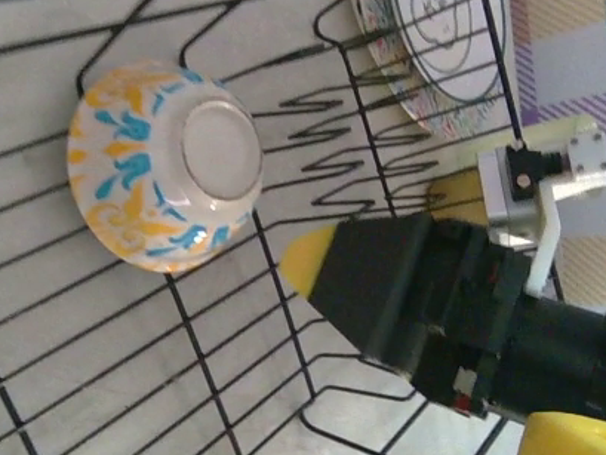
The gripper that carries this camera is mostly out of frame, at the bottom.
<question>left shift needed to align gripper with the blue-and-yellow patterned bowl at (163, 148)? Yes or no?</question>
<answer>Yes</answer>
<question>What forward distance along the gripper's axis separates the fingertips from the blue-and-yellow patterned bowl at (163, 148), in metres? Tell me briefly.</question>
<answer>Something like 0.201 meters.</answer>
